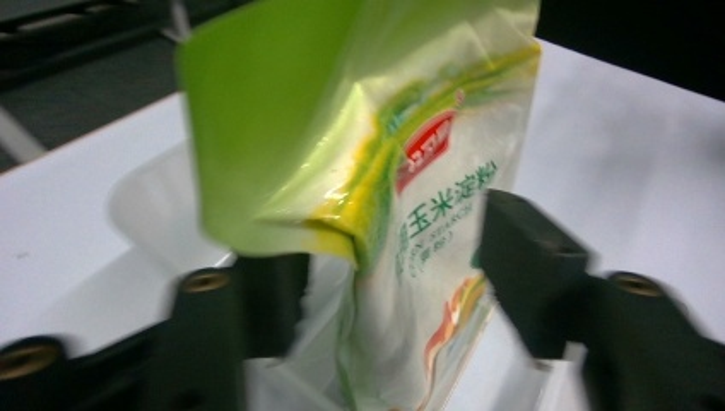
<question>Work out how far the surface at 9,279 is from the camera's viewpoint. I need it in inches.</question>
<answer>Around 9.1 in</answer>
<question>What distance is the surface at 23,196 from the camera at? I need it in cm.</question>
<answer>Around 27.3 cm</answer>
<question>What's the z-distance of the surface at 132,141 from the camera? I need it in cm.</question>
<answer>Around 32.3 cm</answer>
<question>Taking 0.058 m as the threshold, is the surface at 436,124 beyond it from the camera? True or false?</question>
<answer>True</answer>
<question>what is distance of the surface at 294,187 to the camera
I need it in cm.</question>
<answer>Around 6.4 cm</answer>
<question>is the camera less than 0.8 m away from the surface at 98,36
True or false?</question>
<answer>False</answer>
